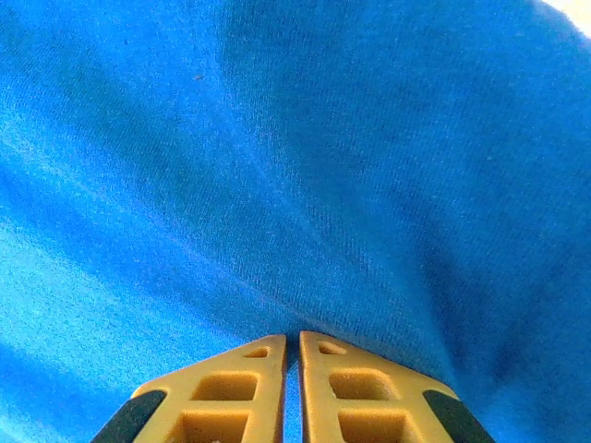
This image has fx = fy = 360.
- How far off is the point at 486,222 from the blue cloth at 295,166 (metres)? Format: JSON
- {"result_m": 0.047}
- What is the depth value of the blue cloth at 295,166 (metres)? Format: JSON
- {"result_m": 0.089}
- How far away does the point at 486,222 sit from the point where this was shot (metres)? Format: JSON
- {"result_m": 0.085}
- Tell me the distance from the camera to the point at 278,233. Answer in metres. Format: JSON
- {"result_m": 0.096}
- What is the distance between the camera and the point at 83,360 (metres)? Format: JSON
- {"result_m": 0.134}
